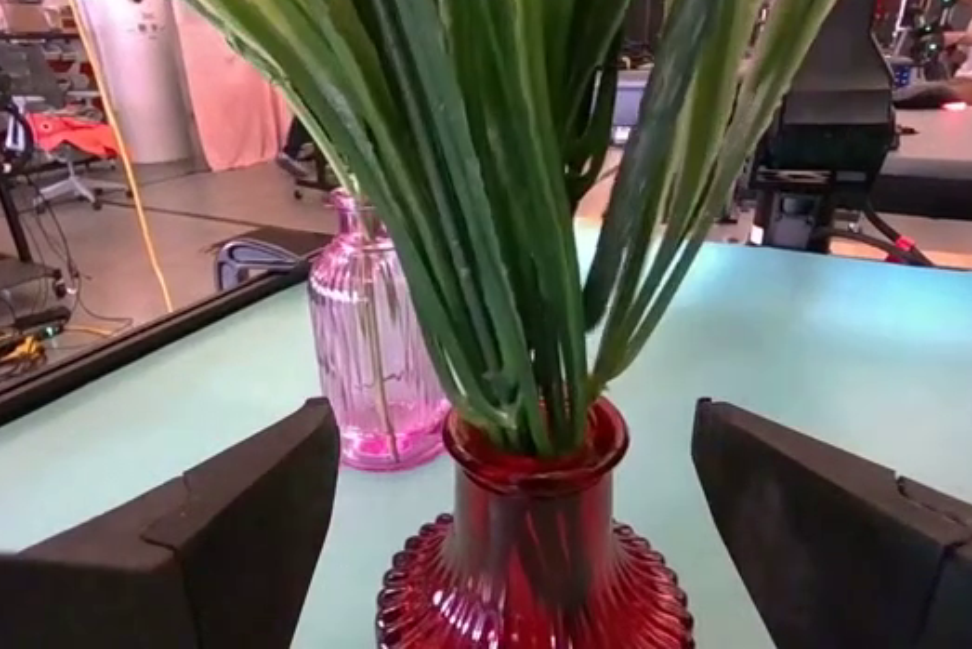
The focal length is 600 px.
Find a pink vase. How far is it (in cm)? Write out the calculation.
Location: (380, 385)
Edge pixels: (338, 231), (405, 467)
Apparent size = √((405 - 338)² + (467 - 231)²) = 245 px
Actual size ≈ 11.1 cm
Depth = focal length · actual size / apparent size = 600 · 11.1 / 245 = 27.2 cm
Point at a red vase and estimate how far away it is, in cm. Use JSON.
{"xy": [521, 575], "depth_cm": 9.9}
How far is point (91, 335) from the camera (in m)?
2.39
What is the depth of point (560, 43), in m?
0.07
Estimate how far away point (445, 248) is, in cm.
7.9
